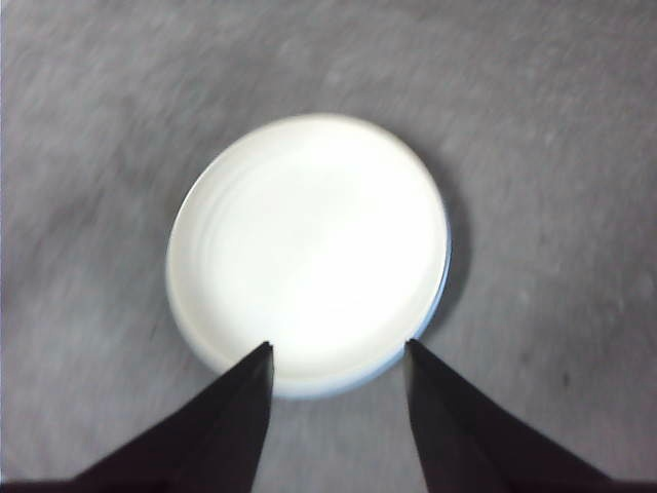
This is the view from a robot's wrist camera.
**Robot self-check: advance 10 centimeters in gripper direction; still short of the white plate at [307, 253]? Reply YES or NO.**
YES

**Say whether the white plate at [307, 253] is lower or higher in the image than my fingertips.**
higher

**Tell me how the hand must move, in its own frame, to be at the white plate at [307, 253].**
left by 2.2 centimeters, then down by 5.9 centimeters, then forward by 21.7 centimeters

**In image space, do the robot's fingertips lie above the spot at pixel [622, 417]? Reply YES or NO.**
YES

